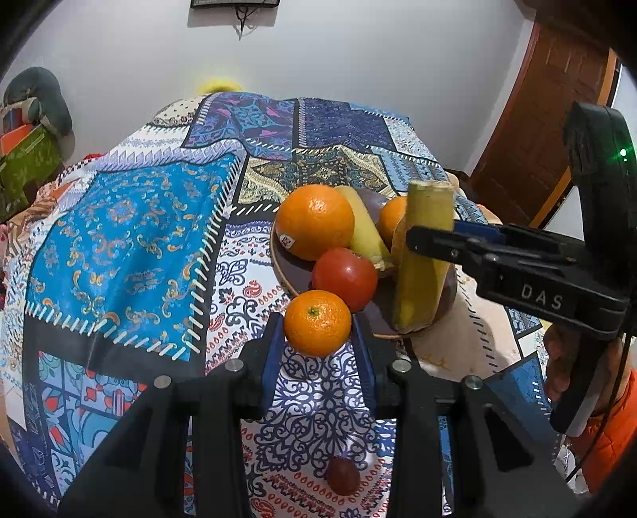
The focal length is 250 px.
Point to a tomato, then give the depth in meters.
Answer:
[344,276], 0.167 meters

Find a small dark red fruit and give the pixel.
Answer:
(342, 476)

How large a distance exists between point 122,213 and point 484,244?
294 millimetres

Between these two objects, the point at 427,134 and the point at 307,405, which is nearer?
the point at 307,405

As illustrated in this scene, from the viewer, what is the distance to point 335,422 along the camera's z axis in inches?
5.47

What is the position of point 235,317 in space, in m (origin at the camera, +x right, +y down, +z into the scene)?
(-0.062, 0.045, 0.170)

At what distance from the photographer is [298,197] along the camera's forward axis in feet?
0.613

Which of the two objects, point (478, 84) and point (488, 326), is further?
point (478, 84)

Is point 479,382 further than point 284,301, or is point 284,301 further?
point 284,301

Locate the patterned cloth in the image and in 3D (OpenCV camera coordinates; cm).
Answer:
(131, 222), at (-18.0, -3.2, 18.3)

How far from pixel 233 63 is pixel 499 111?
6.655ft

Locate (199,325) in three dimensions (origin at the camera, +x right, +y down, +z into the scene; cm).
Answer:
(-9.1, 5.2, 16.5)

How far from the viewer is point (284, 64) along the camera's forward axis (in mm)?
932

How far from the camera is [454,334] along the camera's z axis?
20.6 centimetres

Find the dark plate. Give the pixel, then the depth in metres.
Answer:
[288, 274], 0.195 metres

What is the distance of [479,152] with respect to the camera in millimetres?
1715

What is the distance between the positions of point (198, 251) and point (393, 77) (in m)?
1.507

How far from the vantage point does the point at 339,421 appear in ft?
0.459

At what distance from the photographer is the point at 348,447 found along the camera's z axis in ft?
0.418

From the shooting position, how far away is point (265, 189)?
28.8 cm

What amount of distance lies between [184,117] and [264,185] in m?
0.244

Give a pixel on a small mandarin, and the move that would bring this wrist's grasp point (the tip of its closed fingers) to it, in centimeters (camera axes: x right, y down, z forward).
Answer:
[317, 322], offset (-0.1, -0.5, -2.2)

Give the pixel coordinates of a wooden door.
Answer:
(557, 132)
